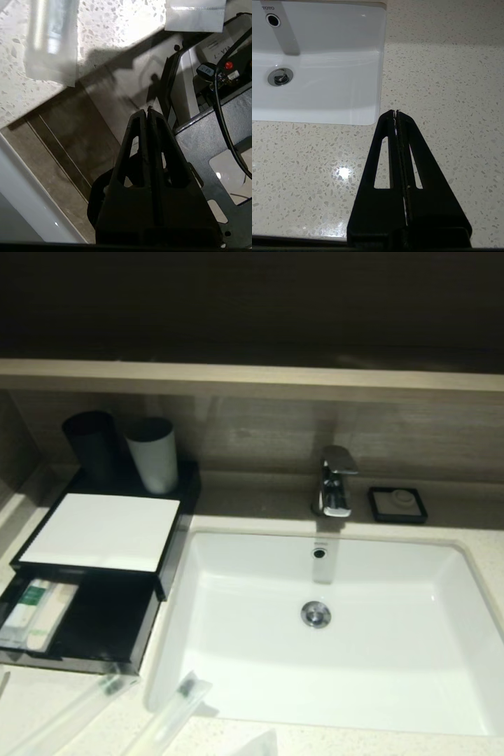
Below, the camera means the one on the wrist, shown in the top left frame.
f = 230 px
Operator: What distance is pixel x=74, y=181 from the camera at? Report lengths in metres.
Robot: ~0.532 metres
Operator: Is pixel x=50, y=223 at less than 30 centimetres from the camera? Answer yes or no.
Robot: no
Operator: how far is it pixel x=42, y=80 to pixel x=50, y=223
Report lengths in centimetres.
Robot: ~42.5 centimetres
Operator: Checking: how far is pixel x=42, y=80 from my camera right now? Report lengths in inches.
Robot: ~7.3 inches
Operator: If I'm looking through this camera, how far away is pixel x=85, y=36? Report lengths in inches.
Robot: ~6.9 inches
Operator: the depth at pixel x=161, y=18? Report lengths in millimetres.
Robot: ~173 millimetres
